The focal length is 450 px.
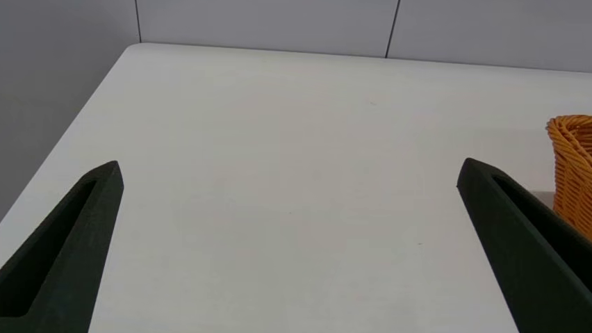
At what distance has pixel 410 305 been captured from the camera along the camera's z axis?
0.356m

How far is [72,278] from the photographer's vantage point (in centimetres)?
8.1

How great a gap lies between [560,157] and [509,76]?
375 millimetres

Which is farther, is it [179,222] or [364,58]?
[364,58]

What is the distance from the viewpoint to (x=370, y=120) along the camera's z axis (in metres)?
0.580

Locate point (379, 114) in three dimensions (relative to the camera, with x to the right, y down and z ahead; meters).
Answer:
(0.106, -0.067, 0.596)

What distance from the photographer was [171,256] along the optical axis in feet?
1.188

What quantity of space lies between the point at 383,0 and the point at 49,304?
0.692 m

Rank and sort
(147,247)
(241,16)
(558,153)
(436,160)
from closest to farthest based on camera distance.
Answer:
(147,247) < (558,153) < (436,160) < (241,16)

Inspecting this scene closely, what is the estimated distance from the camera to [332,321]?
334mm

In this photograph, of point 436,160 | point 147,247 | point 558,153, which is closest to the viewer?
point 147,247

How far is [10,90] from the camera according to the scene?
756 millimetres

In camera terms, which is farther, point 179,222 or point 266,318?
point 179,222

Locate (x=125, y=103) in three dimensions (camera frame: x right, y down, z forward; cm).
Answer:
(-21.1, -7.7, 54.4)

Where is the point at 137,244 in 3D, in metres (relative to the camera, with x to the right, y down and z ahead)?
(-0.135, 0.066, 0.368)

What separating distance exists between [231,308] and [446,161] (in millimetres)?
316

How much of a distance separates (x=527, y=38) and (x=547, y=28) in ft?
0.098

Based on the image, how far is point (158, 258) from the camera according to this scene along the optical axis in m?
0.359

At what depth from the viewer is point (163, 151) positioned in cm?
47.5

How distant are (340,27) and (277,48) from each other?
10.1cm

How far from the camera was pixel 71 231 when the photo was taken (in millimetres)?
88

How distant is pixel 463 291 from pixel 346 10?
0.466 meters

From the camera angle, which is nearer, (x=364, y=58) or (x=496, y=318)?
(x=496, y=318)
